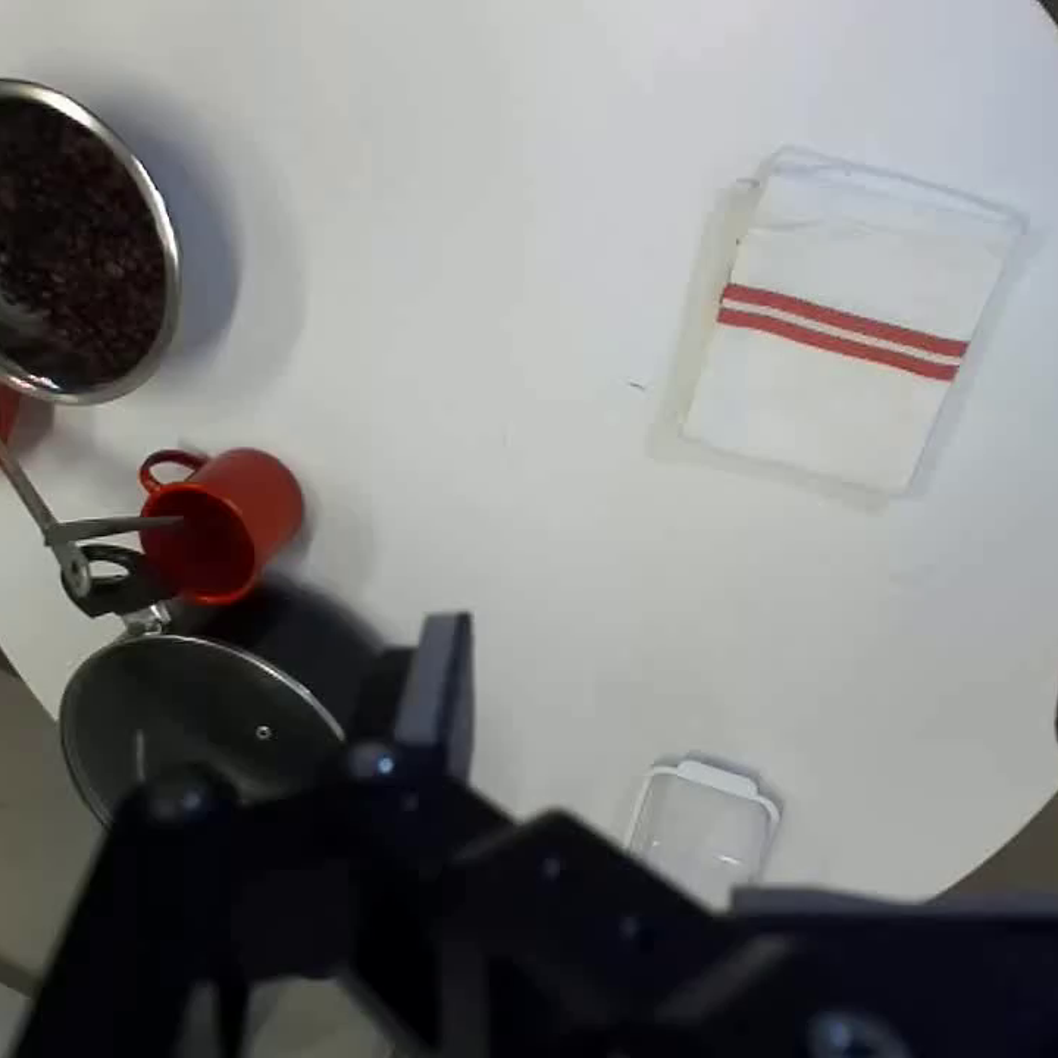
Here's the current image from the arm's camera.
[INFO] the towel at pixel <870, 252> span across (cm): 15
